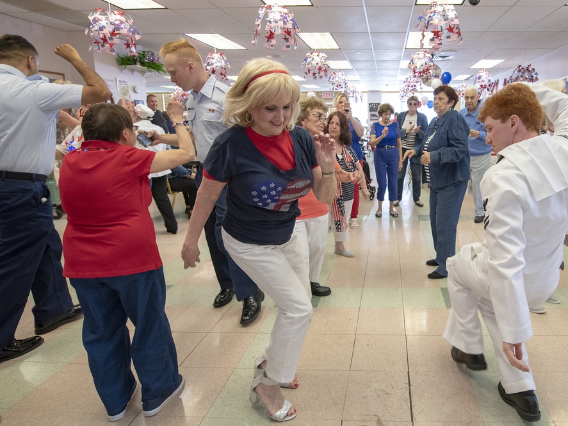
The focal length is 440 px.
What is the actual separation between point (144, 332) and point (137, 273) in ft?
0.96

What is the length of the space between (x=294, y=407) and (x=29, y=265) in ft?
5.93

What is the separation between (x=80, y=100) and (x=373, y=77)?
15874 millimetres

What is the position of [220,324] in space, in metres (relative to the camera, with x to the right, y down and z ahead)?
(-0.44, 0.77, 3.02)

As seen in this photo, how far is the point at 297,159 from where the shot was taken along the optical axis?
74.8 inches

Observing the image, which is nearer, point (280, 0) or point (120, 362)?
point (120, 362)

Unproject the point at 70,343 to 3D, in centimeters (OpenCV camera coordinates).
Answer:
(-138, 84, 281)

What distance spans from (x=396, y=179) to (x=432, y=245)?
73.4 inches

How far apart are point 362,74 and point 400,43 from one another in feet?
20.1

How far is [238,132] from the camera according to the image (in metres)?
1.84

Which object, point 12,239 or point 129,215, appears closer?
point 129,215

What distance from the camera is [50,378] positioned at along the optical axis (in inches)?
95.1

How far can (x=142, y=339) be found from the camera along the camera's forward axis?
6.57 ft

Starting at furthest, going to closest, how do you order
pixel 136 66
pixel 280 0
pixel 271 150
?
pixel 136 66 → pixel 280 0 → pixel 271 150

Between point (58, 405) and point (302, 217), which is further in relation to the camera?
point (302, 217)

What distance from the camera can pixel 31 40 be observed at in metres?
8.05

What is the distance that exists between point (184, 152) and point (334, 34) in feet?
25.8

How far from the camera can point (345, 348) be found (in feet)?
8.61

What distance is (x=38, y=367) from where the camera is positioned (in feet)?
8.33

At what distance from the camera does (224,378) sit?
7.77 feet

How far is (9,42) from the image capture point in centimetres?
254

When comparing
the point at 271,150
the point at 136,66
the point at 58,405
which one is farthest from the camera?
the point at 136,66

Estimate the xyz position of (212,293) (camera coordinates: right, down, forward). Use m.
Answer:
(-0.59, 0.66, 3.60)
